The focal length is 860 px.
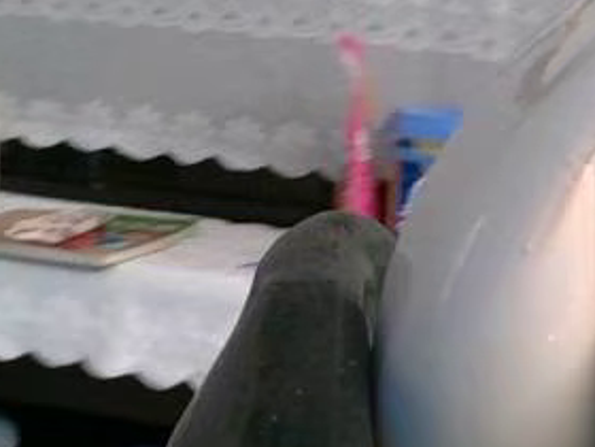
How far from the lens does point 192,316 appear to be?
0.786m

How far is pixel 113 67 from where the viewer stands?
104.0 cm

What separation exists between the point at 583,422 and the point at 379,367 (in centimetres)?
1.6

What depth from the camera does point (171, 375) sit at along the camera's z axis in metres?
0.787

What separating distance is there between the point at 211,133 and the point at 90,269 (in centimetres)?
25.4

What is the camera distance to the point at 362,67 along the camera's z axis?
957 mm

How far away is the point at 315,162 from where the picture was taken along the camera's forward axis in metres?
0.986

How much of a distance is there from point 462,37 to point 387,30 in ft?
0.271

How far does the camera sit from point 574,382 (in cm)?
6.3

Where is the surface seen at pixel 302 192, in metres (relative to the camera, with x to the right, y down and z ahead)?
(0.008, -0.038, 1.042)

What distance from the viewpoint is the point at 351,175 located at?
789mm

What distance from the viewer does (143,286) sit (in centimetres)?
81.3

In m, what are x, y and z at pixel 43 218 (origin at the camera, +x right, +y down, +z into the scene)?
(-0.258, -0.006, 0.902)

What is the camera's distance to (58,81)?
3.485 ft

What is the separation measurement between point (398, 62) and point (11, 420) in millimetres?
580

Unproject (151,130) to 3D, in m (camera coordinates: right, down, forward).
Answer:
(-0.171, -0.110, 1.039)

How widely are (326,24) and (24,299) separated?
0.433 metres

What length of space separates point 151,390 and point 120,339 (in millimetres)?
56
